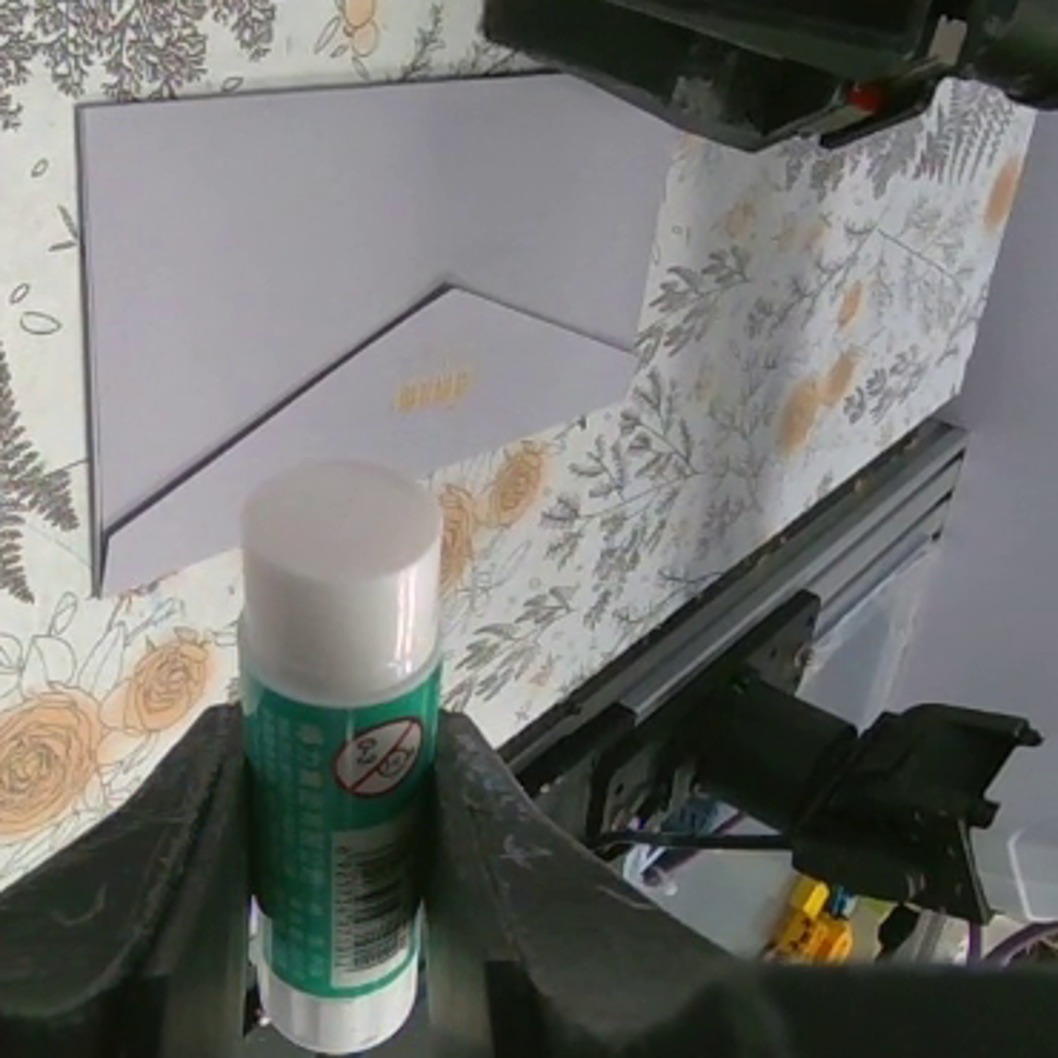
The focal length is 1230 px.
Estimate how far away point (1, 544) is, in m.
0.265
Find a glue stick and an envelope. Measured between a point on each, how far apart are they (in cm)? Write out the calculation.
Glue stick: pixel (344, 521), depth: about 10.9 cm
Envelope: pixel (361, 250), depth: about 30.8 cm
Gap in the image plane: about 7.7 cm
Depth gap = 30.8 - 10.9 = 19.9 cm
Straight-line distance = sqrt(gap in the image plane^2 + depth gap^2) = sqrt(7.7^2 + 19.9^2) = 21.3 cm
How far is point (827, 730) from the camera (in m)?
0.570
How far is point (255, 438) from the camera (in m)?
0.307
